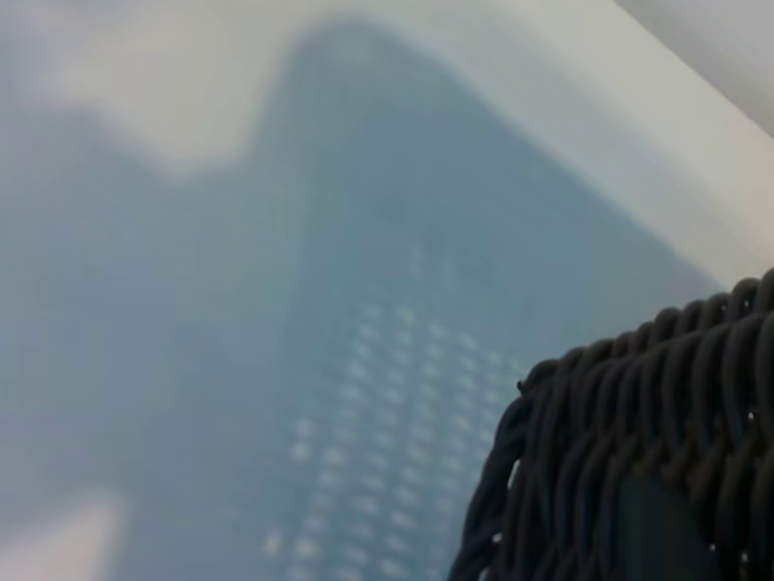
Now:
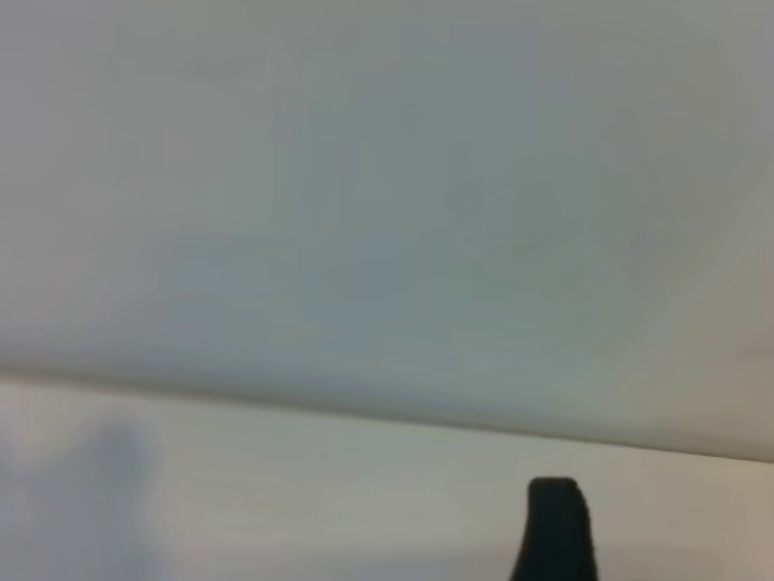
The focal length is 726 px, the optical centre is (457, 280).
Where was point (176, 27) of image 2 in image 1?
out of view
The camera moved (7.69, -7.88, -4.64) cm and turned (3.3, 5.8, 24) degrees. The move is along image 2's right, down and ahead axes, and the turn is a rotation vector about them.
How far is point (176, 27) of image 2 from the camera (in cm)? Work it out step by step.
Match in image 1: out of view, so can't triangulate
Depth ≈ 17.8 cm
